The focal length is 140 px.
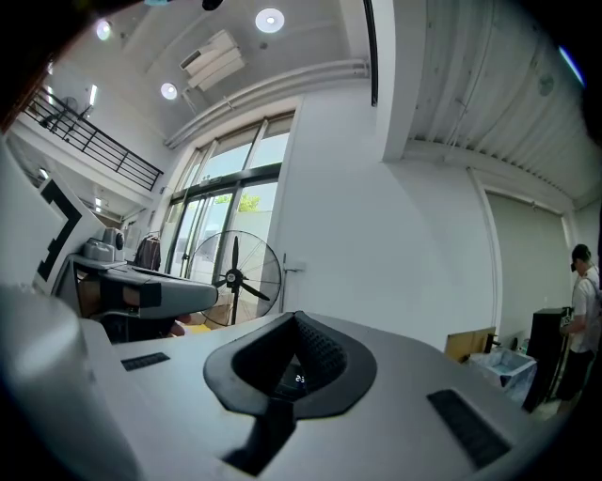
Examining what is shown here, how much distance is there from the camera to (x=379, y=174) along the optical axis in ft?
4.09

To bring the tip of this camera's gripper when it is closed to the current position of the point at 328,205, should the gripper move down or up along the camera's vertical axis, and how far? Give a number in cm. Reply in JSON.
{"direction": "up", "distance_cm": 38.7}

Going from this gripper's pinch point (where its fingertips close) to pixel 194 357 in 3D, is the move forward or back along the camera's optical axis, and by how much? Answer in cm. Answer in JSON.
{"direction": "back", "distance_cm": 6.3}

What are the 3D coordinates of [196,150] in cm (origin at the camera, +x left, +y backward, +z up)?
(299.9, -321.0, 261.9)

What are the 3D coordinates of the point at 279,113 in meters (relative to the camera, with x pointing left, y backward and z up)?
(0.427, -2.505, 2.802)

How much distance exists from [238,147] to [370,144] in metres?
2.58

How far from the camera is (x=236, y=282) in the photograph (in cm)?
103.4

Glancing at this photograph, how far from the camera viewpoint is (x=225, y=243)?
1839 mm

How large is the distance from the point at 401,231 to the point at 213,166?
353.2 centimetres

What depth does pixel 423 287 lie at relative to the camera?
2.999ft

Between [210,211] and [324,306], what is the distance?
2345 millimetres

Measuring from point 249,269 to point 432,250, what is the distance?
165.3cm

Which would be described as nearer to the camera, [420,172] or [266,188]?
[420,172]

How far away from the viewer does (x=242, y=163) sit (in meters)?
2.35

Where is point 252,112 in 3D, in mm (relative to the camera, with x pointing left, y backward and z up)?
(1031, -2437, 2840)

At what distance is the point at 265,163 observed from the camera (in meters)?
2.11

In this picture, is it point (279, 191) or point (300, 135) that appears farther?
point (300, 135)

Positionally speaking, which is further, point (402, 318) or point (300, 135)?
point (300, 135)

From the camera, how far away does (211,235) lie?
2068mm

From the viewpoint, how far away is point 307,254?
1248 millimetres

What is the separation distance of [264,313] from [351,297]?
27.80 inches

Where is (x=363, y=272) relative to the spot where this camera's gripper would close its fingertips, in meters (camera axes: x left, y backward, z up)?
(-0.525, -0.975, -0.208)

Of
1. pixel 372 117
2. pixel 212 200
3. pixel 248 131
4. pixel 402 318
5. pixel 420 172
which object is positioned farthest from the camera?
pixel 248 131

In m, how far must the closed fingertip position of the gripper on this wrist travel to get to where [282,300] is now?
1.16

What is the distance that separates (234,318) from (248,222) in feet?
4.08

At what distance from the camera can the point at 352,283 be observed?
3.557 feet

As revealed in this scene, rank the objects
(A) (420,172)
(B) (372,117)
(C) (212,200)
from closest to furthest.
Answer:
(A) (420,172), (B) (372,117), (C) (212,200)
